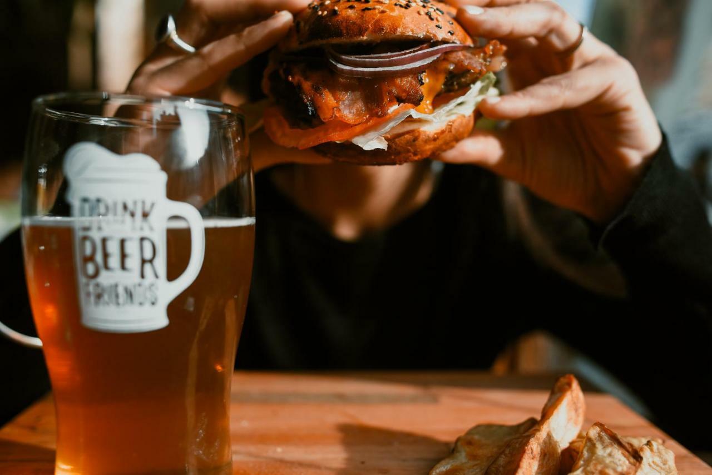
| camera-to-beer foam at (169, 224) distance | 25.9 cm. |
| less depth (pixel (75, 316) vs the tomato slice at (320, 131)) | Pixel (75, 316). |
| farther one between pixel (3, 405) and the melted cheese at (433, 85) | Pixel (3, 405). |
